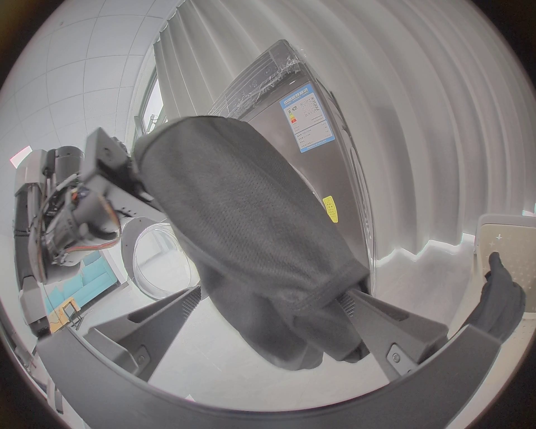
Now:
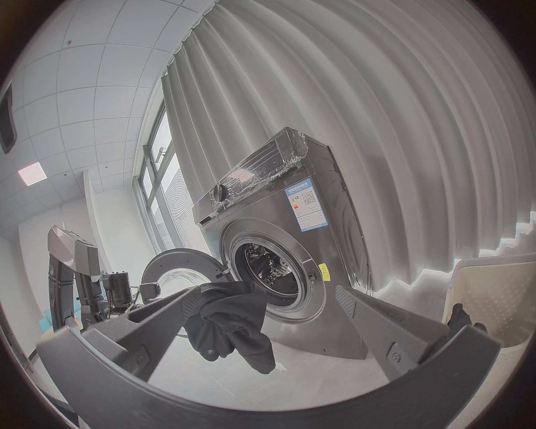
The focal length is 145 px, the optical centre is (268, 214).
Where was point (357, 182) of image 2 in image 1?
[363, 133]
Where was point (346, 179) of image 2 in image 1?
[350, 128]
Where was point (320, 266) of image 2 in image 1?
[325, 200]
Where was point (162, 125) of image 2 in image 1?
[154, 92]
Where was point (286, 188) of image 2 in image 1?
[281, 99]
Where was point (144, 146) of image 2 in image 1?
[135, 117]
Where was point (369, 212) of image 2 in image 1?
[375, 168]
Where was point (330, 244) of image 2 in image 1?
[339, 167]
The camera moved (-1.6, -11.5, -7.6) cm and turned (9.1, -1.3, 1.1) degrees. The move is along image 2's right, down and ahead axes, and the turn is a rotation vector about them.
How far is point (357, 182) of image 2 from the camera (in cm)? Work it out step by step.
Match in image 1: (363, 133)
Lens distortion: too large to triangulate
Estimated depth ≈ 60.5 cm
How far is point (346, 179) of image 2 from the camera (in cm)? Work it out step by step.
Match in image 1: (350, 128)
Lens distortion: too large to triangulate
Estimated depth ≈ 60.0 cm
